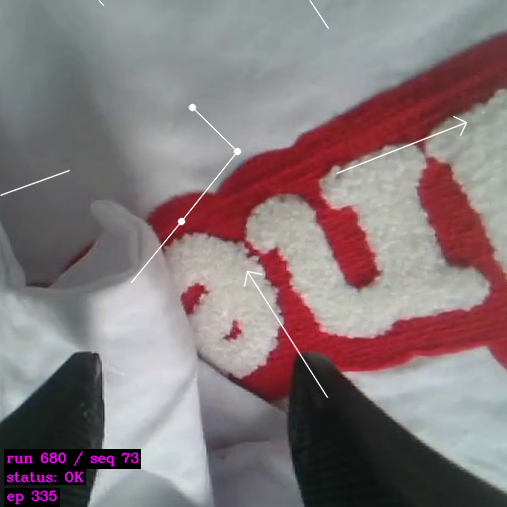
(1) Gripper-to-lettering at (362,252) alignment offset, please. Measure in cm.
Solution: right: 4.6 centimetres / up: 1.8 centimetres
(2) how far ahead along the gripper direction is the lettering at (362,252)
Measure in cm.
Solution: ~3.5 centimetres
